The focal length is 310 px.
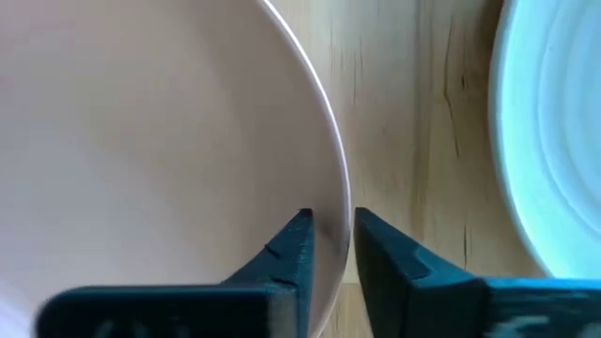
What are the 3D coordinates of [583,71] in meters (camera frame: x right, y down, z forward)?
(0.095, -0.034, 0.104)

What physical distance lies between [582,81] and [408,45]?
0.06 metres

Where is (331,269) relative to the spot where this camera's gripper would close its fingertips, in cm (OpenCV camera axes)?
(-0.1, 2.0, 0.7)

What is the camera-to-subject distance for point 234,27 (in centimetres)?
10.7

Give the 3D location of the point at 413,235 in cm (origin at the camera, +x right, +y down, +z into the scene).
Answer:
(4.4, 2.7, 12.4)

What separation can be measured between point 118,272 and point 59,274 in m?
0.03

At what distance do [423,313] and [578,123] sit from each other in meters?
0.10

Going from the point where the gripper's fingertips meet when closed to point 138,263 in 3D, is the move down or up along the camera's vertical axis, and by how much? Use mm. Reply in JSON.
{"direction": "down", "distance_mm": 22}

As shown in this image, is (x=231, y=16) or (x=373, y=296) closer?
(x=373, y=296)

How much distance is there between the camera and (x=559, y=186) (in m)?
0.11

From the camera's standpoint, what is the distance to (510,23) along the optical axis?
0.08 metres

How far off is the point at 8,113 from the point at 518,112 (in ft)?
0.61

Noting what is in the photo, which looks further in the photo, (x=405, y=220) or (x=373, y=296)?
(x=405, y=220)

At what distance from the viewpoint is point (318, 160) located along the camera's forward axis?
0.371 ft

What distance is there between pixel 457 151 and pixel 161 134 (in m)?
0.11

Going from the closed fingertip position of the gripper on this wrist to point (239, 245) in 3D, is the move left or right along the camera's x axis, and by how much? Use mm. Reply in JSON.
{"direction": "left", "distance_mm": 38}

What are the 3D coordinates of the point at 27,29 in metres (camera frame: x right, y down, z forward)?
(-0.103, -0.052, 0.112)

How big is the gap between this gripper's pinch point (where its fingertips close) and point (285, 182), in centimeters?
2.4

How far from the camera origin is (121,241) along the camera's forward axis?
130 mm

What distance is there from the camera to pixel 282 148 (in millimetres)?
115

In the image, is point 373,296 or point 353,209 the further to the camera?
point 353,209

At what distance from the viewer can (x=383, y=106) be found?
4.46 inches

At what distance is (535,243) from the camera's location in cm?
9.4

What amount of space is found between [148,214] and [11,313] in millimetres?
80

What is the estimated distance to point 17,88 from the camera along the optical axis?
0.387 ft
